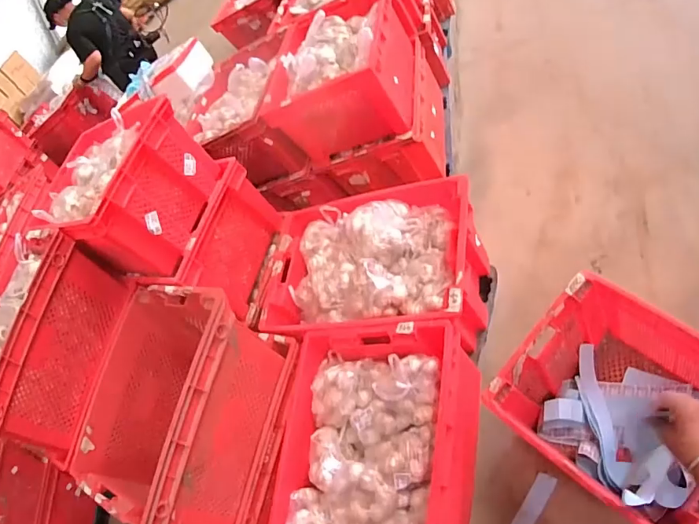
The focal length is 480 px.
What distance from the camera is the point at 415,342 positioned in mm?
1103

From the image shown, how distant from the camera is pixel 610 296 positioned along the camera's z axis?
1068 mm

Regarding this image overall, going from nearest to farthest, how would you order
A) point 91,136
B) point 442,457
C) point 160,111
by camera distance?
point 442,457
point 160,111
point 91,136

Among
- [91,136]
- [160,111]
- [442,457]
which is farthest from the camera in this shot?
[91,136]

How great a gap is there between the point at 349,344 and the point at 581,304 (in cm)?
60.1

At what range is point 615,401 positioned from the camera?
45.08 inches

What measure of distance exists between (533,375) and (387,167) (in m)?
0.826

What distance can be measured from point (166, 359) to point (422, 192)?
2.989 feet

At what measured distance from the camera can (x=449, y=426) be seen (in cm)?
99.1

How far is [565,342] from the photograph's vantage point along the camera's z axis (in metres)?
1.174

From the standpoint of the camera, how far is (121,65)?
214.9 cm

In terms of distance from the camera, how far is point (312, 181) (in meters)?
1.741

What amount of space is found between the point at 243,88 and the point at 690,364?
181.1 cm

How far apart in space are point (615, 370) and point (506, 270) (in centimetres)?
53.1

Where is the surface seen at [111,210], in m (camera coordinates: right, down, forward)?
(-0.572, -0.117, 1.054)

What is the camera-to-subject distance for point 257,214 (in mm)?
1519

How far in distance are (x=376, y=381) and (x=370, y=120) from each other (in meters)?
0.819

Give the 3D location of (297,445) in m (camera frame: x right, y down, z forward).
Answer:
(-0.135, 0.464, 1.155)

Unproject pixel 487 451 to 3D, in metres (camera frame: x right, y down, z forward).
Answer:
(0.357, 0.506, 1.172)

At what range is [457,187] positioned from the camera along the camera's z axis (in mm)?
1274

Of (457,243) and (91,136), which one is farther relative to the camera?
(91,136)

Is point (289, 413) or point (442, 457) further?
point (289, 413)
